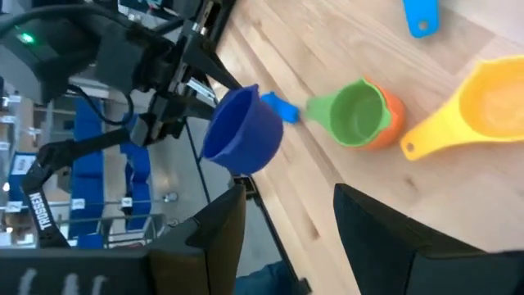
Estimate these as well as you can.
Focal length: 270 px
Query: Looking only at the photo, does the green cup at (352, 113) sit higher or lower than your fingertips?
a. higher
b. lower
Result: a.
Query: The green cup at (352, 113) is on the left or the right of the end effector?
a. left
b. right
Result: b.
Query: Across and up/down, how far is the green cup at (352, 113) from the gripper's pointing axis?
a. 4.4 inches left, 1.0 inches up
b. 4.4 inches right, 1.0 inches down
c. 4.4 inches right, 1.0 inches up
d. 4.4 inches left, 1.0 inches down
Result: b.
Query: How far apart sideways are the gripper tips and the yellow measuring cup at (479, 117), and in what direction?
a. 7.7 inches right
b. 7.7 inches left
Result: a.
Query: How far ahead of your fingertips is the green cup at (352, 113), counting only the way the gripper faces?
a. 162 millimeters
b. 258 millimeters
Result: b.
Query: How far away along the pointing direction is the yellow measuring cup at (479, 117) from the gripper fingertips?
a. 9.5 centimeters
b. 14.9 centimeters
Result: b.
